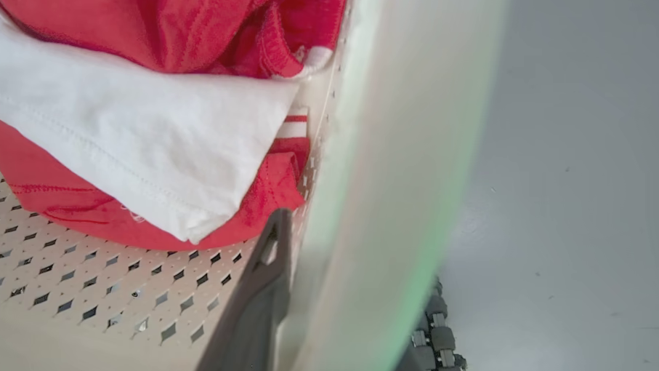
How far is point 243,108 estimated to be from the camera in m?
0.16

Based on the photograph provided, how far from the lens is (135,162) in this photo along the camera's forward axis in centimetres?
15.5

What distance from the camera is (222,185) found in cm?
16.3

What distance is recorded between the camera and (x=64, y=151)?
15.5 cm

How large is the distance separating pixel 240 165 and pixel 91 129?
6.7 cm

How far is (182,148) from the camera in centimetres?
15.9

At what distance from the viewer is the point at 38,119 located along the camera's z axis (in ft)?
0.50

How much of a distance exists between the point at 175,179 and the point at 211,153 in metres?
0.02

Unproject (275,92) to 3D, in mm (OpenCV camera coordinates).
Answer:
(-26, -44, 167)

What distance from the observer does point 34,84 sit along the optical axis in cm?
14.7

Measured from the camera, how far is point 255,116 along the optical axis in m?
0.17

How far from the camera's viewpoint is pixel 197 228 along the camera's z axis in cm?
16.3

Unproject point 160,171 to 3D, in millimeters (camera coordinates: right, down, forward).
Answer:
(-76, -7, 157)

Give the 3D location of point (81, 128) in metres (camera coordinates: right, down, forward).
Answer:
(-0.111, -0.026, 0.152)
